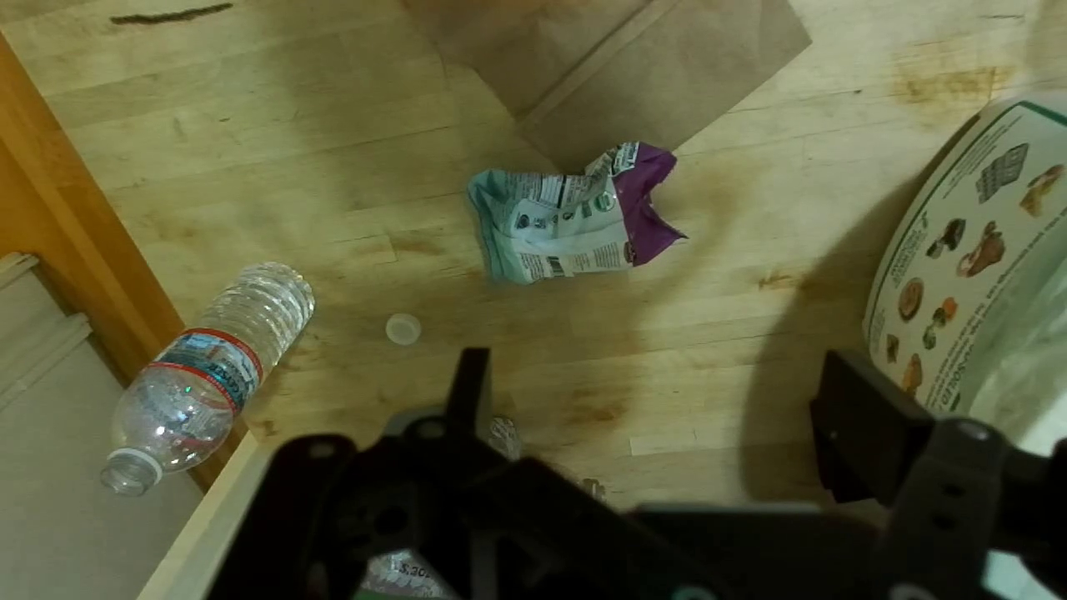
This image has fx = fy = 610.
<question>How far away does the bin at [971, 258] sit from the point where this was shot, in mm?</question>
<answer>330 millimetres</answer>
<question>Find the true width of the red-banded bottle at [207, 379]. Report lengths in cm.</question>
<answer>6 centimetres</answer>
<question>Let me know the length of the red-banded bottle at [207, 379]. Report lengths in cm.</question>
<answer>19 centimetres</answer>
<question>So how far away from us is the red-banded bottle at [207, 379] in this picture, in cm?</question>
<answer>37 centimetres</answer>
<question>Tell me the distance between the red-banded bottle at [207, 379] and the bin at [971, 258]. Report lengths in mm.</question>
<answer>439 millimetres</answer>
